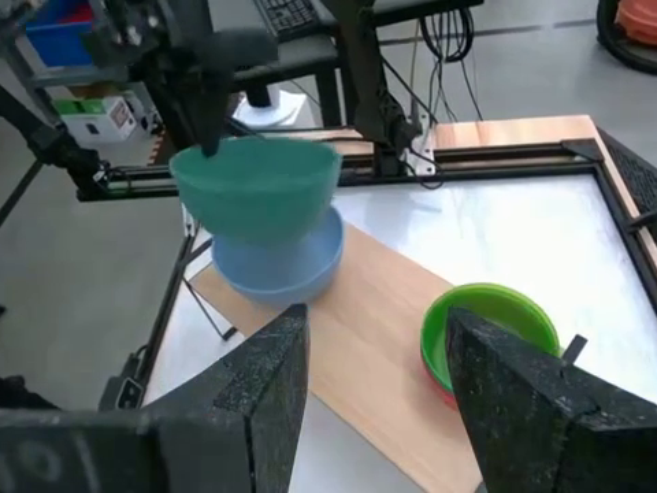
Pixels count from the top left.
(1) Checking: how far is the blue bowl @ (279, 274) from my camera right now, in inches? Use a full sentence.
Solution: The blue bowl @ (279, 274) appears at a camera distance of 18.6 in.
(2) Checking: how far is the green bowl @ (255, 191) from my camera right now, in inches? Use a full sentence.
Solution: The green bowl @ (255, 191) appears at a camera distance of 13.1 in.
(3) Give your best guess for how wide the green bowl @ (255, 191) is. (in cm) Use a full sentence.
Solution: In reality, the green bowl @ (255, 191) is 12.5 cm wide.
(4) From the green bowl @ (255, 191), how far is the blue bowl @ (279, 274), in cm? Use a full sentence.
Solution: Between the green bowl @ (255, 191) and the blue bowl @ (279, 274), the distance is 15.7 cm.
